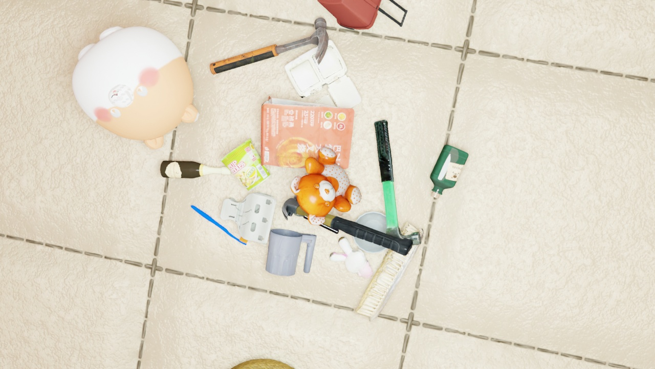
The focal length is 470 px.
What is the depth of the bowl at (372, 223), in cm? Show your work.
Opposite edges: (372, 211), (372, 252)
Physical span parallel to the image plane ≈ 10.5 cm
Span in the image = 252 - 211 = 41 px
Depth = focal length * physical span / span in the image = 470 * 10.5 / 41 = 120.4 cm
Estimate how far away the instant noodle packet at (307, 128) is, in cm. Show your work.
Opposite edges: (260, 132), (352, 132)
Physical span parallel to the image plane ≈ 22.7 cm
Span in the image = 352 - 260 = 92 px
Depth = focal length * physical span / span in the image = 470 * 22.7 / 92 = 116.0 cm
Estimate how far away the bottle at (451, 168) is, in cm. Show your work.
Opposite edges: (457, 148), (434, 197)
Physical span parallel to the image plane ≈ 13.3 cm
Span in the image = sqrt((457 - 434)^2 + (197 - 148)^2) = 54 px
Depth = focal length * physical span / span in the image = 470 * 13.3 / 54 = 115.8 cm
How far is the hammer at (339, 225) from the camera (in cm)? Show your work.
Opposite edges: (282, 205), (411, 246)
Physical span parallel to the image plane ≈ 32.4 cm
Span in the image = sqrt((411 - 282)^2 + (246 - 205)^2) = 135 px
Depth = focal length * physical span / span in the image = 470 * 32.4 / 135 = 112.8 cm
